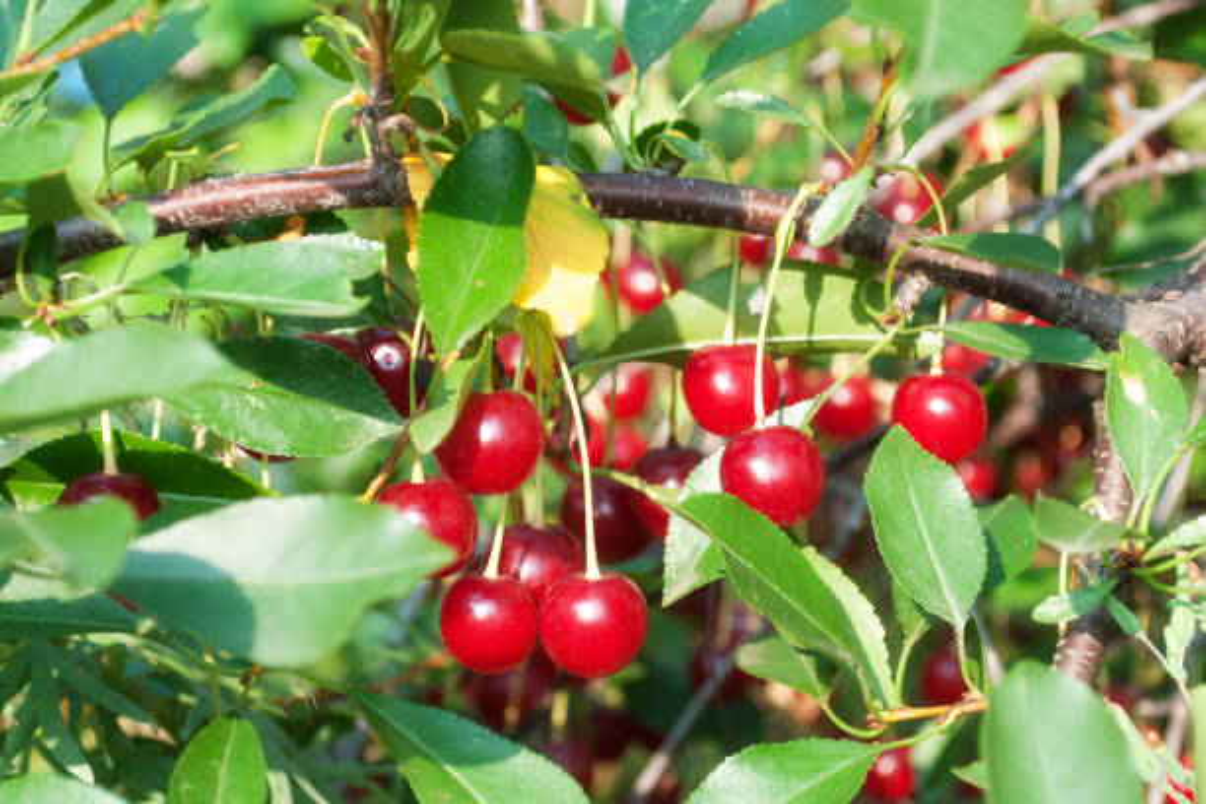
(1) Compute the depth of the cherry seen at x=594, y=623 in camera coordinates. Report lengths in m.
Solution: About 0.320 m from the camera.
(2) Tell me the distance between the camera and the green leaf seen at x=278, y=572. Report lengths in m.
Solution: Maybe 0.248 m.
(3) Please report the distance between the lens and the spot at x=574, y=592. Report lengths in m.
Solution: Depth: 0.324 m.
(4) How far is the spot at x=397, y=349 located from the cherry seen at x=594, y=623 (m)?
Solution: My estimate is 0.065 m.
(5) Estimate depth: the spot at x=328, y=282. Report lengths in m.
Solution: Somewhere near 0.272 m.
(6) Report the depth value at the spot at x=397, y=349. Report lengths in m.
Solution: Looks like 0.343 m.
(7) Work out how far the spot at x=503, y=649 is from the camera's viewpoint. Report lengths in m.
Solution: That's 0.326 m.
